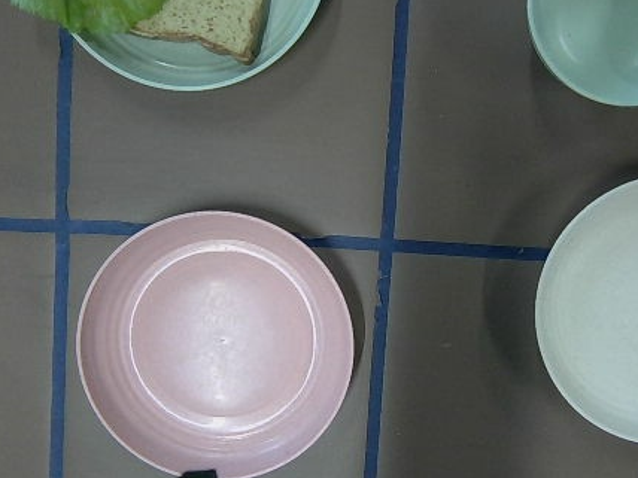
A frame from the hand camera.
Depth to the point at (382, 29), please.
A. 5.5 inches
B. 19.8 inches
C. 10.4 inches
B. 19.8 inches
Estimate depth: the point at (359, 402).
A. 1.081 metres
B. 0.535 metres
B. 0.535 metres
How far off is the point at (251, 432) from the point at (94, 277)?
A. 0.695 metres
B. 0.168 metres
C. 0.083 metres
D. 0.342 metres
B. 0.168 metres
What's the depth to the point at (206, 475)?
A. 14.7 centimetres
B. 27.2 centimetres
A. 14.7 centimetres
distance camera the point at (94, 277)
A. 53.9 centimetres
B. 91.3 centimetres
A. 53.9 centimetres
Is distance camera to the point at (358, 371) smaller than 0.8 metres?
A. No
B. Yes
B. Yes
